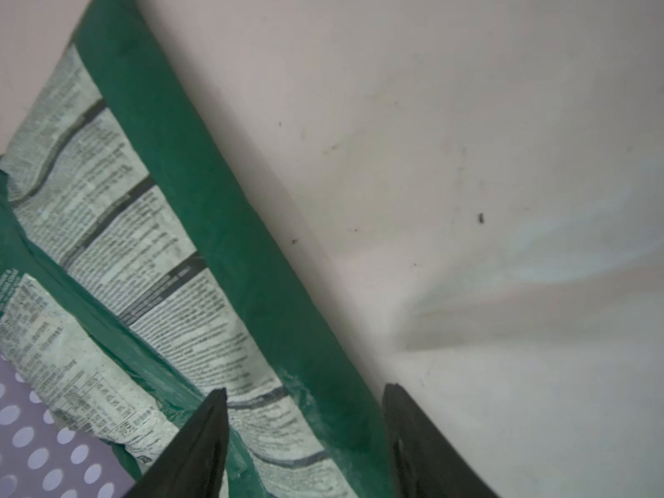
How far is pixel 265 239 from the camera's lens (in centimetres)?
9.6

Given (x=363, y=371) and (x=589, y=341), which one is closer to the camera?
(x=589, y=341)

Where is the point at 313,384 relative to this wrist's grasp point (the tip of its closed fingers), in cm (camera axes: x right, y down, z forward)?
(0.3, -0.6, 0.2)

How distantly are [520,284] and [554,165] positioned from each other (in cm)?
3.3

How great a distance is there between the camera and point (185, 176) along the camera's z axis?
8.7 centimetres

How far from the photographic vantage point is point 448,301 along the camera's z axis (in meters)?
0.100

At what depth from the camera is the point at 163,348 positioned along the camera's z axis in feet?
0.360

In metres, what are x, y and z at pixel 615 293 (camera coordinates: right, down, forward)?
(0.080, 0.012, 0.088)

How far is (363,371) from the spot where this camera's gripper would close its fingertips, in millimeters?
32

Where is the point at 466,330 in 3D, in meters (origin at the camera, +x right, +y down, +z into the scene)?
(0.046, 0.026, 0.102)

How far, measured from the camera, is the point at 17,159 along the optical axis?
99 mm

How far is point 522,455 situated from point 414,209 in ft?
0.308

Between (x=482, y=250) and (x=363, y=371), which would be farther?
(x=363, y=371)

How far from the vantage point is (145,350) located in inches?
4.50

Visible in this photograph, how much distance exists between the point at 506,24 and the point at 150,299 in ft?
0.450

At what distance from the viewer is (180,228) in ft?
0.297

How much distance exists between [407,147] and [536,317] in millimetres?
64

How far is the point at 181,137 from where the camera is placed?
86 millimetres

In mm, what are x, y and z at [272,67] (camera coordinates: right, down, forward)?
(-20, -56, 89)

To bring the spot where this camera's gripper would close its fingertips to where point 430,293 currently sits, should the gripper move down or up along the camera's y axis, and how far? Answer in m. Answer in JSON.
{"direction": "up", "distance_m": 0.035}

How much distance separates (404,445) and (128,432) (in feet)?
0.476

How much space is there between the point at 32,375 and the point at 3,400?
2.3cm

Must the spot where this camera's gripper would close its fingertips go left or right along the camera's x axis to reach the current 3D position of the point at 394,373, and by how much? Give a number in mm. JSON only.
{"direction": "right", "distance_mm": 34}

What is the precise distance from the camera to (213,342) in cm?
10.0

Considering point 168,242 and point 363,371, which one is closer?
point 168,242
